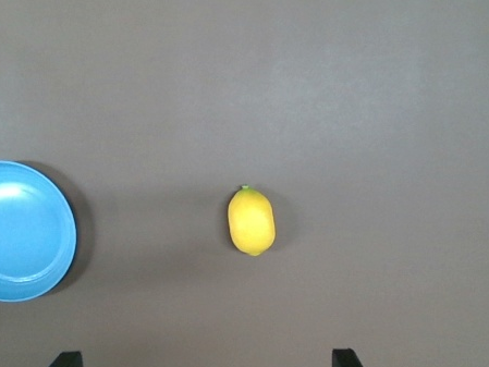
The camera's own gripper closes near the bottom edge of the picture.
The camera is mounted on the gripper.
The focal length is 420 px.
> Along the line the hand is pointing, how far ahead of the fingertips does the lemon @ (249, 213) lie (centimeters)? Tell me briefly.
Around 36 centimetres forward.
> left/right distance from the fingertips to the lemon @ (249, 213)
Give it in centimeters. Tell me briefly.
3 centimetres to the right, more or less.
